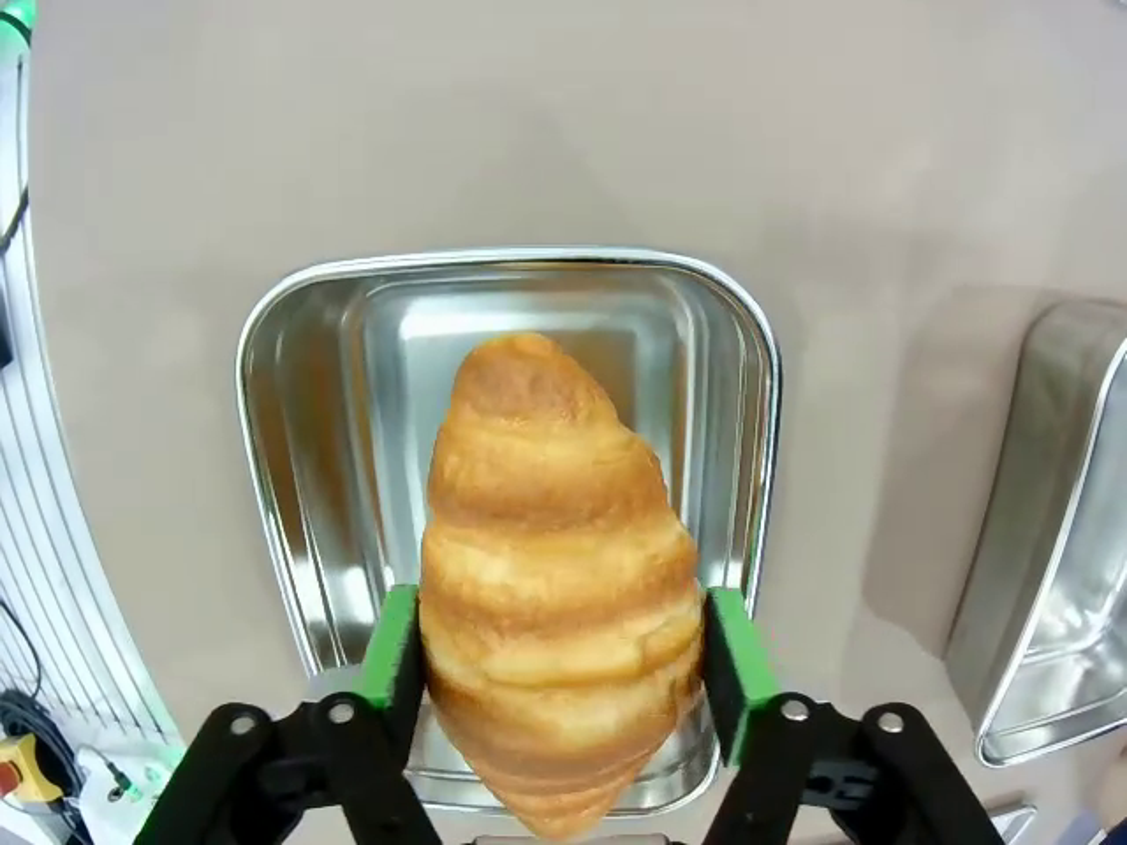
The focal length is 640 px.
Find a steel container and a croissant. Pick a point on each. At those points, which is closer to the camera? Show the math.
Steel container: pixel (282, 439), depth ≈ 15.9 cm
Croissant: pixel (559, 581), depth ≈ 10.9 cm
Depths: 10.9 < 15.9
Answer: croissant
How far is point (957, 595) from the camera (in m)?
0.222
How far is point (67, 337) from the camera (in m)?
0.196
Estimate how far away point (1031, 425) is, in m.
0.177
